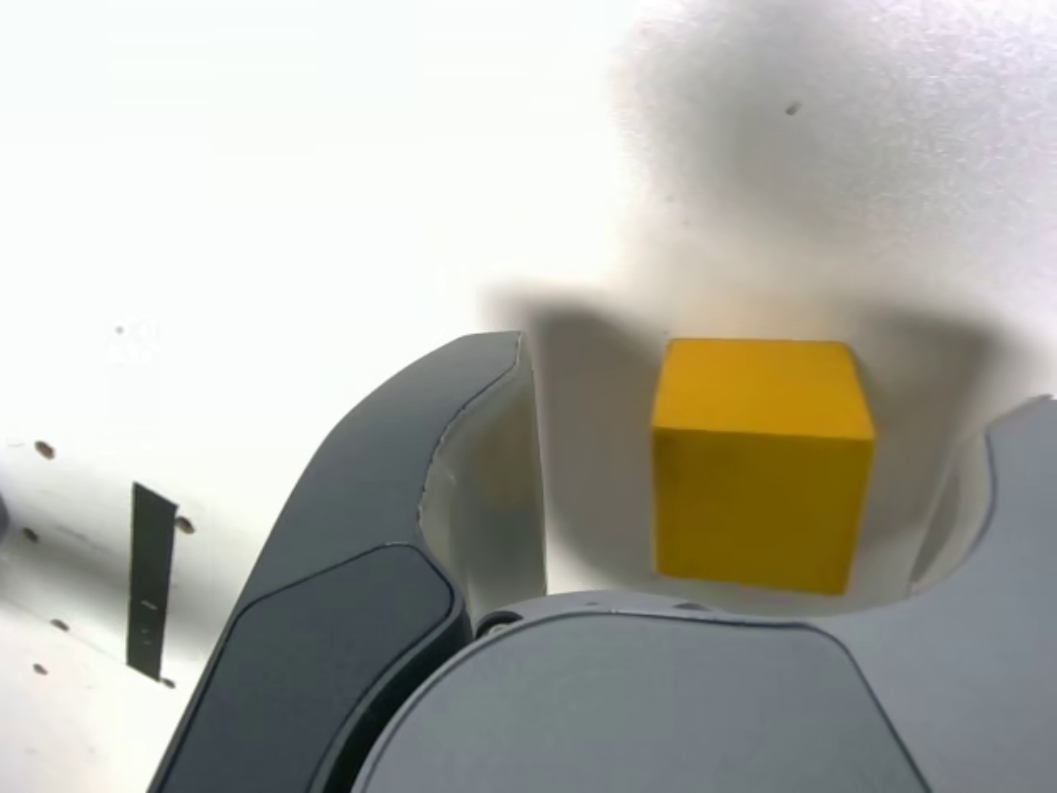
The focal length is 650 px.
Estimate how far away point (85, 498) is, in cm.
26.6
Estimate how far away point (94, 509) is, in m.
0.269
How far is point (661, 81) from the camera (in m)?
0.129
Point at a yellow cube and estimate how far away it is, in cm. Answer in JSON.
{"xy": [760, 461], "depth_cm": 11.7}
